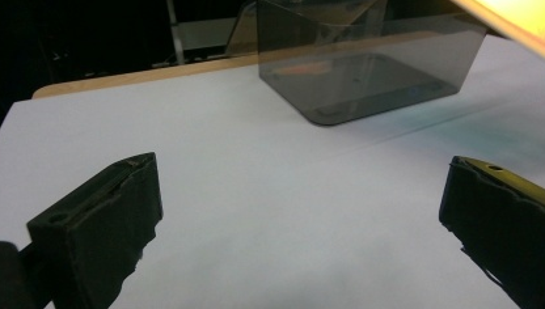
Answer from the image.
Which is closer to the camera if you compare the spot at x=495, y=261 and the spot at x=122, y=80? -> spot at x=495, y=261
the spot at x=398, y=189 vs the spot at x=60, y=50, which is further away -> spot at x=60, y=50
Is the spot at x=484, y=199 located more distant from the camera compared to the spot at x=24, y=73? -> No
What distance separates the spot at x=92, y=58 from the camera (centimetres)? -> 153.2
